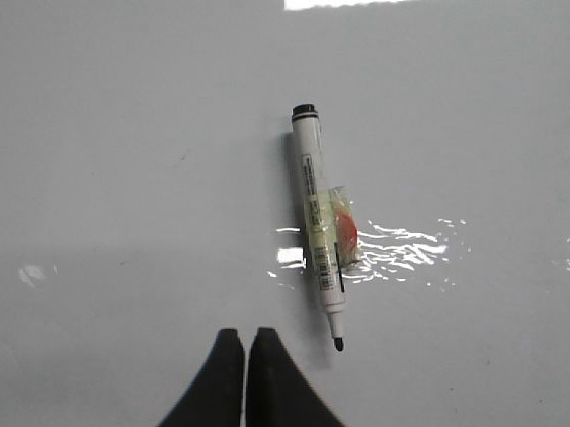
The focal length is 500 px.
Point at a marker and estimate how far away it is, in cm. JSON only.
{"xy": [319, 212], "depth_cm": 27.4}
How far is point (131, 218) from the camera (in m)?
0.295
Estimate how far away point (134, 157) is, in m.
0.298
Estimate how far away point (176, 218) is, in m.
0.295
